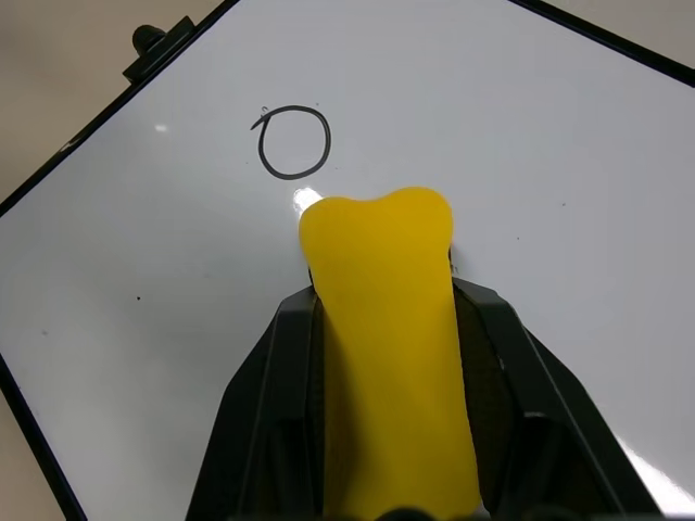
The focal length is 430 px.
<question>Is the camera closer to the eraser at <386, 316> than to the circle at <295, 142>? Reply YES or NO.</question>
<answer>YES</answer>
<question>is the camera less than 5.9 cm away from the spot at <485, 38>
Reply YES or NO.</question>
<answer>NO</answer>
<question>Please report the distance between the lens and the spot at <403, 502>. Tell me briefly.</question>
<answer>Its depth is about 8.0 cm.</answer>
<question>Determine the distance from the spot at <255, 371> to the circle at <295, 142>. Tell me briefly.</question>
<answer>The distance is about 8.5 cm.</answer>
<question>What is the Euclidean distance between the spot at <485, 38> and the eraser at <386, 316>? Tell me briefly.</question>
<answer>Straight line: 9.8 cm.</answer>
